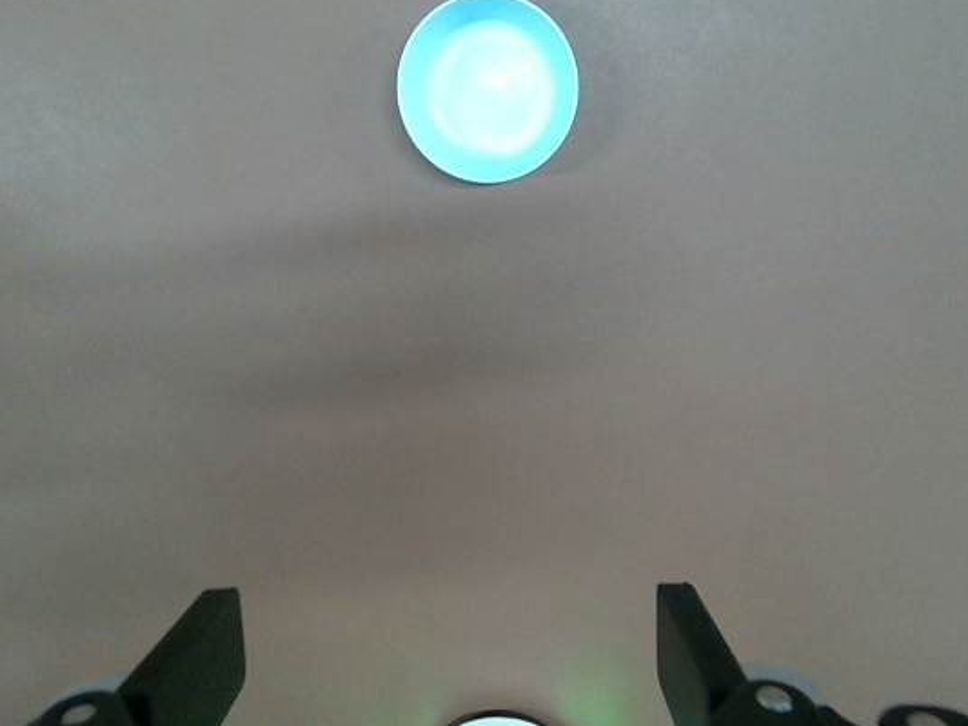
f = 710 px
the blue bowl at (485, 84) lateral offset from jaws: right by 0.006 meters
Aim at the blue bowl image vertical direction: up
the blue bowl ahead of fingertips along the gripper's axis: 0.357 meters
